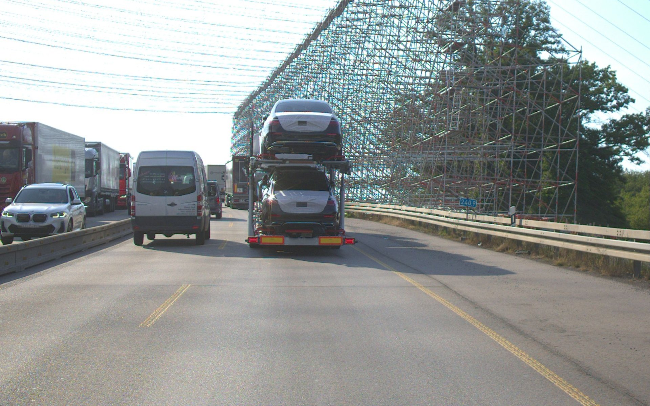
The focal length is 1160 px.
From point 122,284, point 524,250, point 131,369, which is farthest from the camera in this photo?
point 524,250

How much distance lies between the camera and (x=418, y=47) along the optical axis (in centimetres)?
6537

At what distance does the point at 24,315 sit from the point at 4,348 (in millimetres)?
2988

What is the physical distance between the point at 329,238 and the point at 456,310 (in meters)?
12.2

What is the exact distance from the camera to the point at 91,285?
1835 centimetres

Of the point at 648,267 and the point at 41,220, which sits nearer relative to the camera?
the point at 648,267

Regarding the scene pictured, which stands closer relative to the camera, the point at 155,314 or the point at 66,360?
the point at 66,360

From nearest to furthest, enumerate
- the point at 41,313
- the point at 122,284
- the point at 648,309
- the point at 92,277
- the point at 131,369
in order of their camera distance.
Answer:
the point at 131,369 → the point at 41,313 → the point at 648,309 → the point at 122,284 → the point at 92,277

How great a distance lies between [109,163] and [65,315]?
49.1m

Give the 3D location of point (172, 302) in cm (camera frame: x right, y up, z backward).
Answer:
(-202, -139, -1554)

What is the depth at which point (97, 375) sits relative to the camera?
9.40 meters

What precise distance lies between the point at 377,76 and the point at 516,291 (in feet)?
192

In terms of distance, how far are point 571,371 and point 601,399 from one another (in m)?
1.22

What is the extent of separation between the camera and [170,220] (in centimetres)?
3052

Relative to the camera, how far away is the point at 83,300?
51.5 ft

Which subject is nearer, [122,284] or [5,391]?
[5,391]

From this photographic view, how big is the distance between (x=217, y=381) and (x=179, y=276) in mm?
11023

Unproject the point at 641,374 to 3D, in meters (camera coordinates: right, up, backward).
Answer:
(2.65, -1.45, -9.66)

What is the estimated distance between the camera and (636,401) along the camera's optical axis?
8.49 metres

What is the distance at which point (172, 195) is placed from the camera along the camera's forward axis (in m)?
30.8

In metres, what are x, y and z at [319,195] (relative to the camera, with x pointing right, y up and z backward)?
(-0.08, 0.08, -26.85)

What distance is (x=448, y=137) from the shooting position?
5479 cm

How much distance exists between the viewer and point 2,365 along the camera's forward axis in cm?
991
